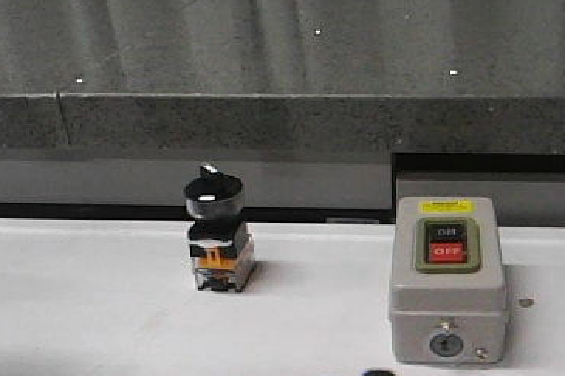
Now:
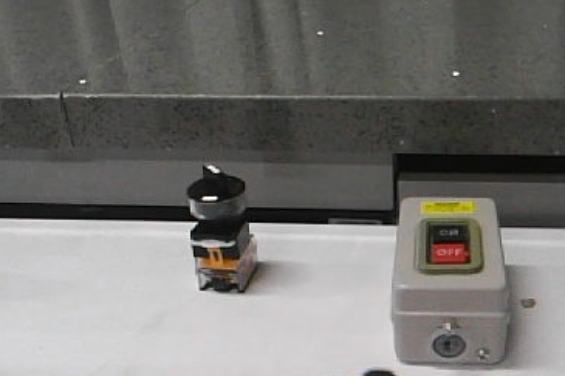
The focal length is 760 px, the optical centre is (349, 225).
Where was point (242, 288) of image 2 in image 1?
[239, 288]
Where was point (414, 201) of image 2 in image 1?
[411, 201]
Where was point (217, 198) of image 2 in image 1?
[214, 198]
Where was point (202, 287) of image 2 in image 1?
[199, 286]
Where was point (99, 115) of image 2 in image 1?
[96, 114]
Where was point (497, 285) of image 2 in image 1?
[495, 284]
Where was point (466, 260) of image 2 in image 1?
[464, 260]
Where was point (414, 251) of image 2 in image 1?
[411, 250]
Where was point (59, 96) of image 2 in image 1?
[56, 95]
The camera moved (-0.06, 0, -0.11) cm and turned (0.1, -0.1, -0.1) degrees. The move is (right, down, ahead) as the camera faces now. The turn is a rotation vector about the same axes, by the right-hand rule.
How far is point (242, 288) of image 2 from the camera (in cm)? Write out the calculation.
Match in image 1: (239, 288)
Lens distortion: small
With the camera's turn undone = (239, 288) rotated by (-0.1, 0.1, 0.1) degrees = (240, 289)
Parallax in x = 240 − 242 = -2 px, too small to triangulate
Depth by eye ≈ 46.8 cm
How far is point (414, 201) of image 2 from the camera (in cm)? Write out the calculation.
Match in image 1: (411, 201)
Lens distortion: small
With the camera's turn undone = (411, 201) rotated by (-0.1, 0.1, 0.1) degrees = (412, 202)
Parallax in x = 412 − 414 = -2 px, too small to triangulate
Depth by eye ≈ 45.6 cm
